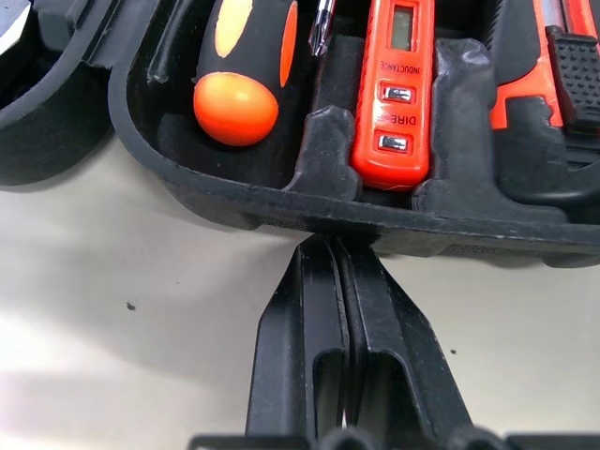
[INFO] d(the surface at 334,218, the surface at 15,415) (metres): 0.087
[INFO] depth to the surface at 40,274 (metres): 0.098
[INFO] Euclidean the surface at 64,144–the surface at 560,85 (metres): 0.142
[INFO] the surface at 554,22 to the surface at 129,79 straight line (metres): 0.128
[INFO] the surface at 64,144 camera distance (metres): 0.099
[INFO] closest between the surface at 560,85 and the surface at 129,79: surface at 129,79
[INFO] camera-to-surface at 554,22 distance (metres): 0.117
